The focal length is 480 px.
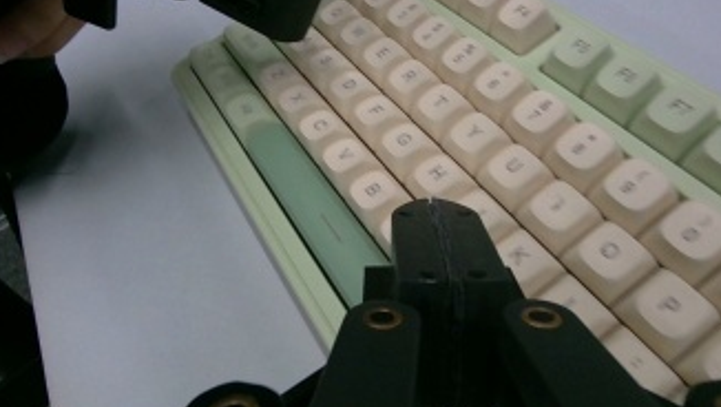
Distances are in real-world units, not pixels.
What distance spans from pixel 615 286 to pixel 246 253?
0.430 ft

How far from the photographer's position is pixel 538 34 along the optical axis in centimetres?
17.0

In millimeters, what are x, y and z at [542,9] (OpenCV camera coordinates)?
(65, -69, 168)

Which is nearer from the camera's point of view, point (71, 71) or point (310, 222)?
point (310, 222)

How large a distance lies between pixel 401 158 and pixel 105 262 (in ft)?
0.446

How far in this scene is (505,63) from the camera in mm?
163

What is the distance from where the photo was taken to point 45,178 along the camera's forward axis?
0.248 meters

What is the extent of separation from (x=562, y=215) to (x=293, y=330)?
0.316 ft

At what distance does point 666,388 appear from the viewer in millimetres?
103

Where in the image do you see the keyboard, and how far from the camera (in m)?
(540,164), 0.141 m

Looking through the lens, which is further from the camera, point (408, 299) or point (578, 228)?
point (578, 228)

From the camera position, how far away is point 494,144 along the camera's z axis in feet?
0.494

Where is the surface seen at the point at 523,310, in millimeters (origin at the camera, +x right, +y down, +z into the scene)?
(23, 15, 67)

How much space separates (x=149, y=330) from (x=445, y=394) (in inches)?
5.62

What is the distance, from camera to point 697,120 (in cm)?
12.8

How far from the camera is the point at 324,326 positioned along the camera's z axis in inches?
5.57

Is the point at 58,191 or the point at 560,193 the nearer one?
the point at 560,193

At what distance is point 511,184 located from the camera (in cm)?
14.1
